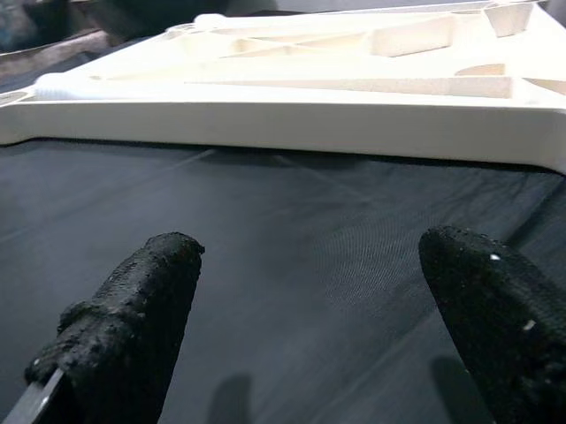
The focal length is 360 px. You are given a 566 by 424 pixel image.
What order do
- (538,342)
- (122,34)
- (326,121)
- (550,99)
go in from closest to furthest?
(538,342) → (550,99) → (326,121) → (122,34)

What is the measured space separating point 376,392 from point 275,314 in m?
0.050

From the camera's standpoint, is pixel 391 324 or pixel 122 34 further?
pixel 122 34

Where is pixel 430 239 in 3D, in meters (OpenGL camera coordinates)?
(0.038, -0.007, -0.097)

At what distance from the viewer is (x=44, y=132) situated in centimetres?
34.0

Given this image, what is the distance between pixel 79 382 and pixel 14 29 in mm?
1140

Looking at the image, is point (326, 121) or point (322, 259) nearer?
point (322, 259)

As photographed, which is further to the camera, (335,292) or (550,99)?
(550,99)

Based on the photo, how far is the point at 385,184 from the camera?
0.711 feet

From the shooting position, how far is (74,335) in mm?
58

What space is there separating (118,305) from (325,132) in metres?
0.207

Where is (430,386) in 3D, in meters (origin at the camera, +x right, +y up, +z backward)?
(0.048, -0.058, -0.122)

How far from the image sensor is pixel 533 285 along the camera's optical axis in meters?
0.065

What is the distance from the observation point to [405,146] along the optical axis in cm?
23.1

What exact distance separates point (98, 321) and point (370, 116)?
20.5 cm

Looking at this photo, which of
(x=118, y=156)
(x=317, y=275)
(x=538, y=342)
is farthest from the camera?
(x=118, y=156)

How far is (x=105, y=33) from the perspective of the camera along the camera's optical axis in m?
0.845

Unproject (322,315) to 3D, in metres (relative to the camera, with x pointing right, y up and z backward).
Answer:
(0.015, -0.043, -0.151)

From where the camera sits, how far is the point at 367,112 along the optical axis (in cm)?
22.9

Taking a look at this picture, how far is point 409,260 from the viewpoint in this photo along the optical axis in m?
0.167

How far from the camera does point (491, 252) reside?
0.075 m

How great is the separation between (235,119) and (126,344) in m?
0.230
